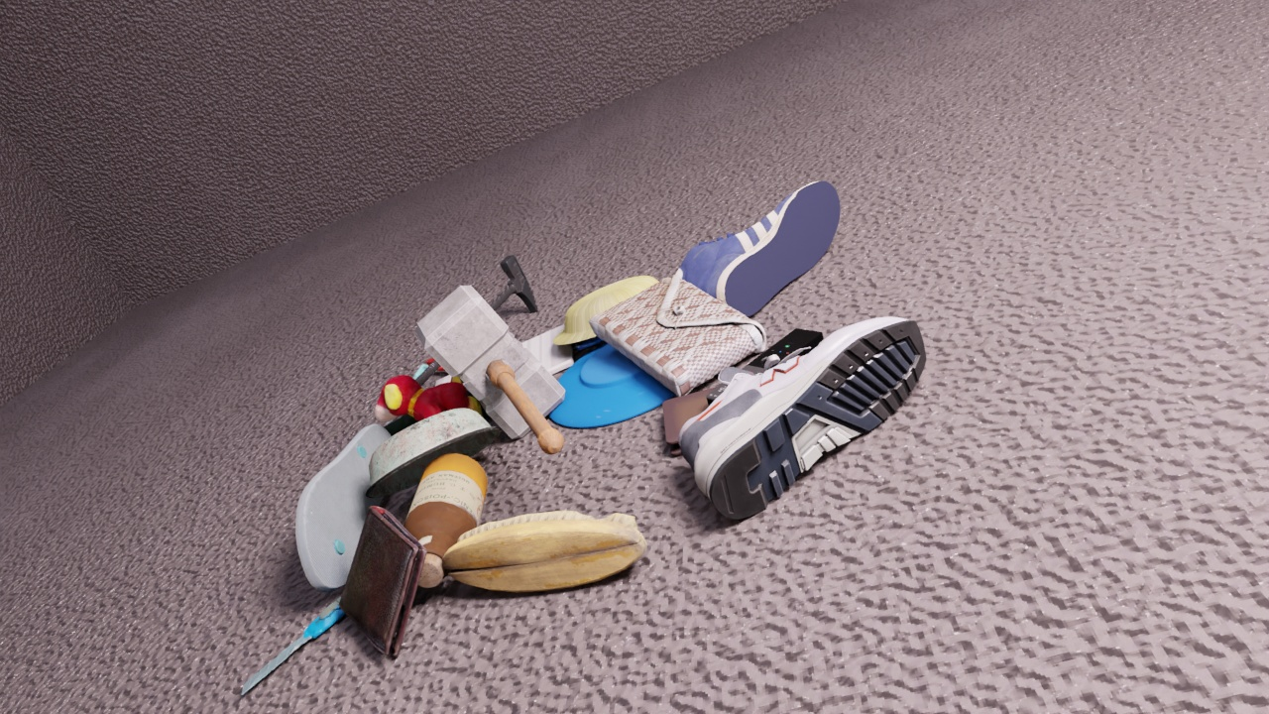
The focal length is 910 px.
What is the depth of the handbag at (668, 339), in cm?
101.9
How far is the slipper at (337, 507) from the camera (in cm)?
99.0
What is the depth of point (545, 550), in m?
0.754
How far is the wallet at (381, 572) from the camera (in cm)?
81.9
